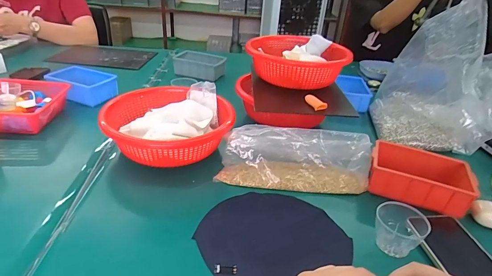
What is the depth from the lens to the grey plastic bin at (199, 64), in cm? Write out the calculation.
Edge pixels: (172, 59), (224, 68)
Actual span across the line of sight ≈ 16.0 cm
Span in the image = √((224 − 172)² + (68 − 59)²) = 53 px
Focal length ≈ 320 px
Depth = focal length × actual span ÷ span in the image = 320 × 16.0 ÷ 53 = 96.6 cm
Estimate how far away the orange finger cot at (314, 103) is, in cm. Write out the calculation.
Edge pixels: (304, 96), (325, 109)
Actual span across the line of sight ≈ 4.7 cm
Span in the image = √((325 − 304)² + (109 − 96)²) = 25 px
Depth = focal length × actual span ÷ span in the image = 320 × 4.7 ÷ 25 = 60.2 cm
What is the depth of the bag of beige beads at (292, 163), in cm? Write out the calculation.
Edge pixels: (219, 149), (371, 162)
Actual span across the line of sight ≈ 25.6 cm
Span in the image = √((371 − 219)² + (162 − 149)²) = 153 px
Depth = focal length × actual span ÷ span in the image = 320 × 25.6 ÷ 153 = 53.5 cm
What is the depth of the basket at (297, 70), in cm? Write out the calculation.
Edge pixels: (245, 50), (353, 60)
Actual span across the line of sight ≈ 24.0 cm
Span in the image = √((353 − 245)² + (60 − 50)²) = 108 px
Depth = focal length × actual span ÷ span in the image = 320 × 24.0 ÷ 108 = 71.1 cm
